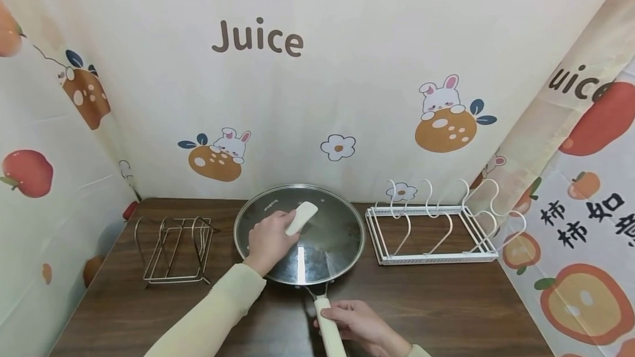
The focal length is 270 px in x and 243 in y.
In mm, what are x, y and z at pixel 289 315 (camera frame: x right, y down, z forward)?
(-61, 332, 568)

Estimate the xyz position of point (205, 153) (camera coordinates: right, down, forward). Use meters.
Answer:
(-0.273, -0.068, 0.644)

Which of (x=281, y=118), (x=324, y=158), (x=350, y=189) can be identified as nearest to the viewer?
(x=281, y=118)

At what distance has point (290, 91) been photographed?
1.773 feet

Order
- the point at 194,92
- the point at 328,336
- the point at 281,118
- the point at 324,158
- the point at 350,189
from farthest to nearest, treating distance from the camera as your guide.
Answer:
the point at 350,189, the point at 324,158, the point at 281,118, the point at 194,92, the point at 328,336

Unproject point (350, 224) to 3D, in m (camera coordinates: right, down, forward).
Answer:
(0.098, 0.153, 0.781)

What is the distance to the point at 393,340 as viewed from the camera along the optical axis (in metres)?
0.418

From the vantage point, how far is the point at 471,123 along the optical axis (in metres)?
0.606

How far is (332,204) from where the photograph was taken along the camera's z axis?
736 mm

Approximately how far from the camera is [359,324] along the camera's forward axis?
1.428 ft

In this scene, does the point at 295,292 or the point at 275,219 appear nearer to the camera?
the point at 275,219

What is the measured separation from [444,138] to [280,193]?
0.446m

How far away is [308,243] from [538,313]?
0.558 m

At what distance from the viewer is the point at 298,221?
564mm

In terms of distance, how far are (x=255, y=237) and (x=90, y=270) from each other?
1.479 ft

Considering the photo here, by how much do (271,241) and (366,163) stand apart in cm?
36.1

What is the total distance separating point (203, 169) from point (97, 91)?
278 millimetres

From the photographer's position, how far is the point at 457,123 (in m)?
0.615

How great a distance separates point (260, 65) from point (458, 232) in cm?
70.3

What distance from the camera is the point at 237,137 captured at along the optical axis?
602mm

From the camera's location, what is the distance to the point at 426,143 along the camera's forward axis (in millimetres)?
669

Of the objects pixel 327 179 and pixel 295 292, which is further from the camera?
pixel 327 179

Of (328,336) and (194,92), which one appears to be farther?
(194,92)
